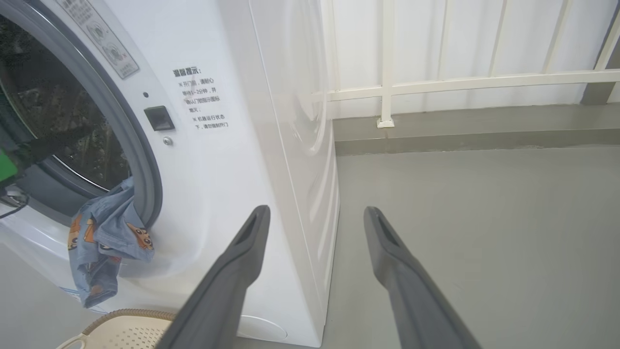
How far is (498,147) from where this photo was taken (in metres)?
0.929

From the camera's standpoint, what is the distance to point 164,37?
0.520 feet

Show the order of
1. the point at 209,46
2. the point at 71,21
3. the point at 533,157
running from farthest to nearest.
1. the point at 533,157
2. the point at 71,21
3. the point at 209,46

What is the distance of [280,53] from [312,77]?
0.538 ft

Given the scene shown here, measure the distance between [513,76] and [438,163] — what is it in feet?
1.515

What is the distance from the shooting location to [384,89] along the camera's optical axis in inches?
40.26

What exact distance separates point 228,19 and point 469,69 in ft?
3.642

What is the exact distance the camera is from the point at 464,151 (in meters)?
0.940

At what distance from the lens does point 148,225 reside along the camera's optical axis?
32.8 cm

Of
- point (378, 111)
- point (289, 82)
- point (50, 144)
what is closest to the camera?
point (289, 82)

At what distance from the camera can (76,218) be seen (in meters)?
0.349

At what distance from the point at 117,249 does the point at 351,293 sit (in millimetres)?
457

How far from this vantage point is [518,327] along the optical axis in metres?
0.430

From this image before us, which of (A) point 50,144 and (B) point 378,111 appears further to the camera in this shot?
(B) point 378,111

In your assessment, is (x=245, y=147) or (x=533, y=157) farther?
(x=533, y=157)

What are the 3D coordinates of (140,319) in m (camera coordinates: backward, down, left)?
(-0.445, 0.240, 0.329)

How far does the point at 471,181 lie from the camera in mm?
796

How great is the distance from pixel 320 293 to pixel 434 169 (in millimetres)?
675

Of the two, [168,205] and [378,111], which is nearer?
[168,205]

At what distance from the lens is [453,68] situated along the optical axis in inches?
37.22

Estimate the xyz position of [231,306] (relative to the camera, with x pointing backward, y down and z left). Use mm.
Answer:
(-67, 32, 22)

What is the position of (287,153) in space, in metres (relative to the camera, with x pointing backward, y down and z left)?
(-0.266, -0.046, 0.026)

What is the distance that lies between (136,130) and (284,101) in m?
0.151
